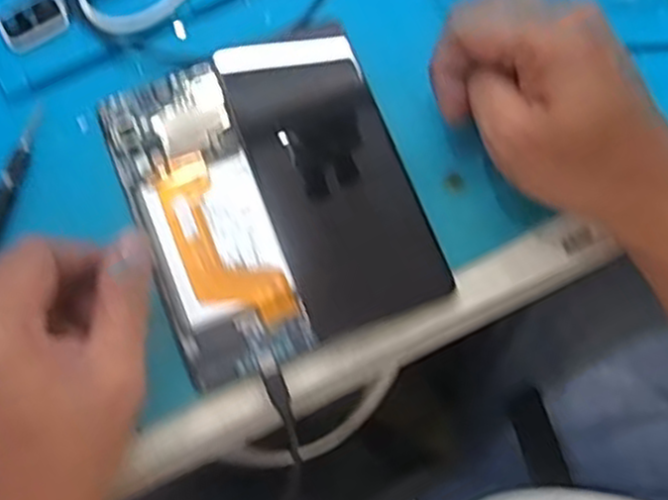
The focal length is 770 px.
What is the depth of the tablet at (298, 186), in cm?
39.0
